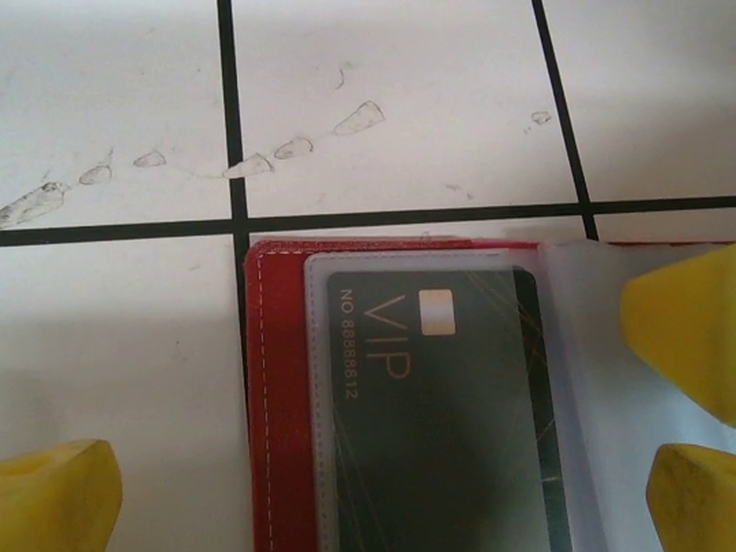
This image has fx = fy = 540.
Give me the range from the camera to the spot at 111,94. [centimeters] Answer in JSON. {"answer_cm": 13.6}
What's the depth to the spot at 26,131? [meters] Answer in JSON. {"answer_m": 0.130}
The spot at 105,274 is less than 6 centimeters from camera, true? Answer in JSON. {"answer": false}
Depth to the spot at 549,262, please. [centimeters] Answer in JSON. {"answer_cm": 14.3}
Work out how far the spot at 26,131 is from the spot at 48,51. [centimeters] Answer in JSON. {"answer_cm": 2.3}
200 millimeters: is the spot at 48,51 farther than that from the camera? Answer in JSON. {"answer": false}
